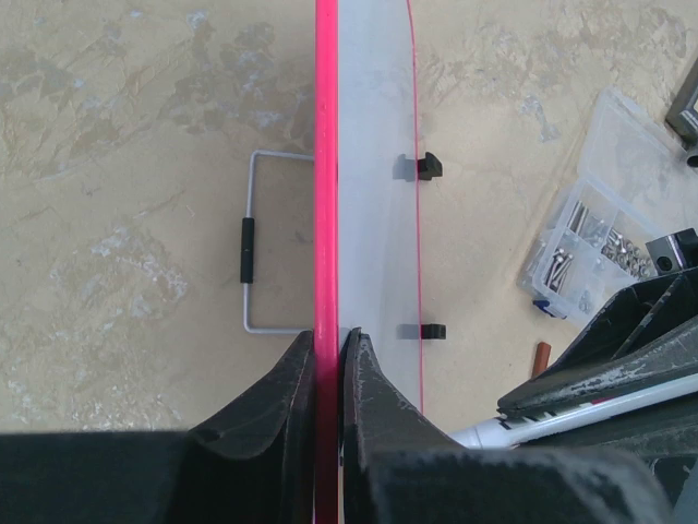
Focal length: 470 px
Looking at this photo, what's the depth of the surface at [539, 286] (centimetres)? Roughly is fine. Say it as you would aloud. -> forty-five centimetres
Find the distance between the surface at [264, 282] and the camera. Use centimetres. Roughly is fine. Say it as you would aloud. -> thirty-nine centimetres
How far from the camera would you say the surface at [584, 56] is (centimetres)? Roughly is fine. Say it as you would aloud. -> fifty-three centimetres
